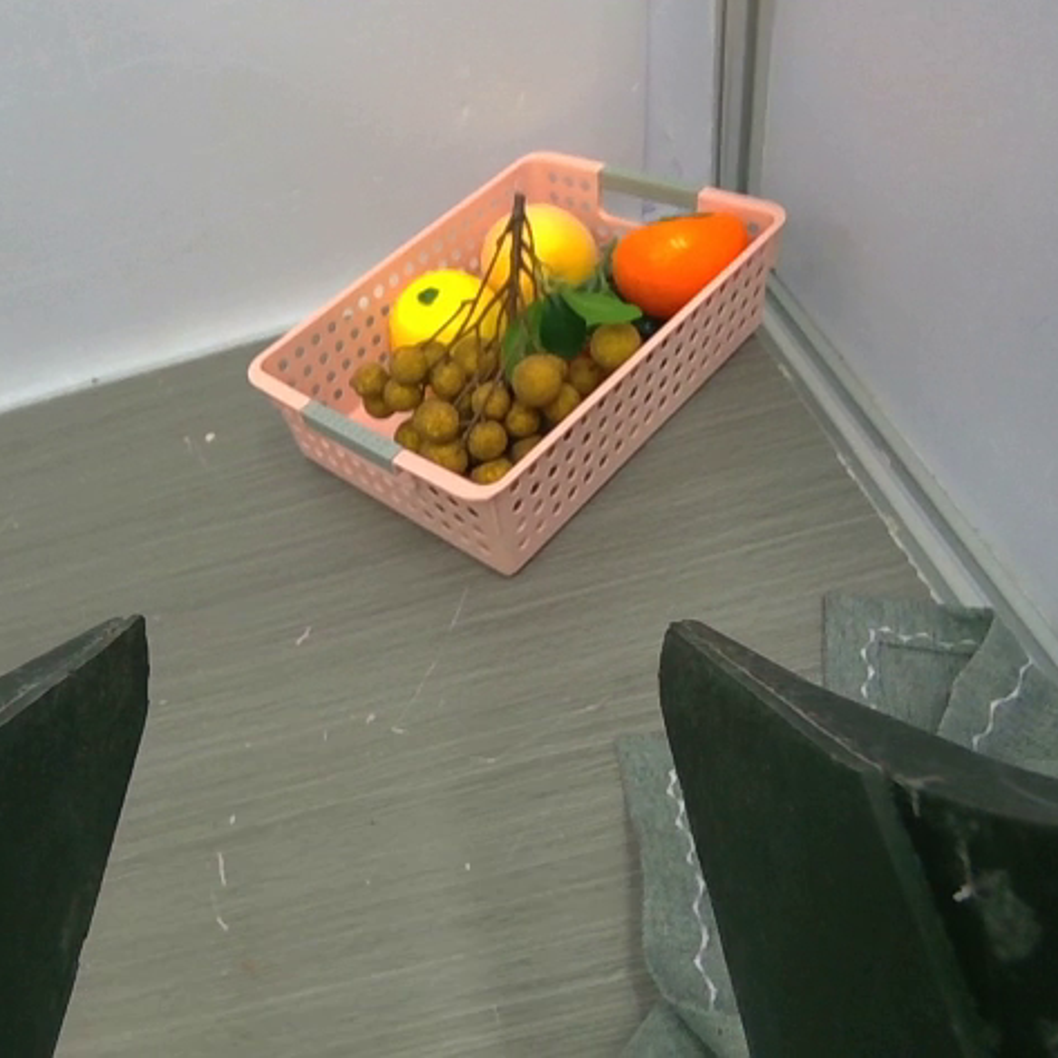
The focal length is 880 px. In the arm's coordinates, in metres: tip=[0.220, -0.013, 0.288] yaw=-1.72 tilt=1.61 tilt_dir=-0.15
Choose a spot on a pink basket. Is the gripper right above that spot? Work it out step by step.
Pink basket: pixel (502, 522)
Where the gripper would land: (565, 1034)
Error right in the picture ≈ -0.002 m
Error up in the picture ≈ 0.225 m
Picture right, in the arm's axes = (cos(yaw), sin(yaw)) = (cos(-1.72), sin(-1.72)) = (-0.149, -0.989)
Picture up, in the arm's axes = (-sin(yaw), cos(yaw)) = (0.989, -0.149)
Move = error right × picture right + error up × picture up = -0.002 × (-0.149, -0.989) + 0.225 × (0.989, -0.149) = (0.223, -0.032) m
Goal = tip + move = (0.220, -0.013) + (0.223, -0.032) = (0.443, -0.045) m
Distance to move = √(0.223² + (-0.032)²) = 0.225 m
Lined up (within 0.02 m)? 0.225 ≥ 0.02, so no
